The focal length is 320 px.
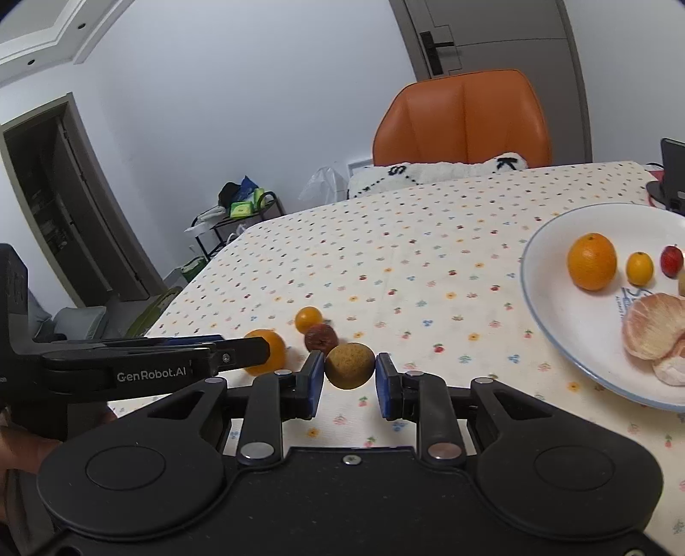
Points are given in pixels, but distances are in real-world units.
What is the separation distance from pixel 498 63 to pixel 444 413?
5.526 ft

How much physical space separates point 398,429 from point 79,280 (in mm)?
3744

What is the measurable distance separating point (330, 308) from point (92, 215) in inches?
116.34

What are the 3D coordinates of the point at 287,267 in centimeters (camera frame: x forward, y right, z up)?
(38.7, -7.9, 1.9)

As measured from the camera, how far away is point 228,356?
159mm

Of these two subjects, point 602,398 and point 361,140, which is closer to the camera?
point 602,398

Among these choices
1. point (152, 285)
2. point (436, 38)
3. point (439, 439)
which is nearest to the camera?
point (439, 439)

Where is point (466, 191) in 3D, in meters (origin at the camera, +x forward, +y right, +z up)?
(0.408, 0.157, 0.126)

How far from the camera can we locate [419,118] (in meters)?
0.733

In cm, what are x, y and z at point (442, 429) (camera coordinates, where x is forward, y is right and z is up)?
(6.6, 2.1, -3.4)

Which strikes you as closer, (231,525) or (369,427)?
(231,525)

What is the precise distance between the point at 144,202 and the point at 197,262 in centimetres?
84.4

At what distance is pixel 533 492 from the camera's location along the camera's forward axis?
40mm

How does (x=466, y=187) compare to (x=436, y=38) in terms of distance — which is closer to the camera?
(x=466, y=187)

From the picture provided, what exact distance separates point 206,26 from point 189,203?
1293mm

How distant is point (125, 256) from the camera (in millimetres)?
2326

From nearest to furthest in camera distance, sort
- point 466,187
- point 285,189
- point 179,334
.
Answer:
point 179,334, point 466,187, point 285,189

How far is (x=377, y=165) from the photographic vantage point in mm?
807

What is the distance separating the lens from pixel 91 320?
3.686 feet

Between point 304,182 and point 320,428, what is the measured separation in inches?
70.84

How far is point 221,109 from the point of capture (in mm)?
1627

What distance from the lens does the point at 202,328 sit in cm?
33.3

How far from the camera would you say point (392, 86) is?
138.6 cm
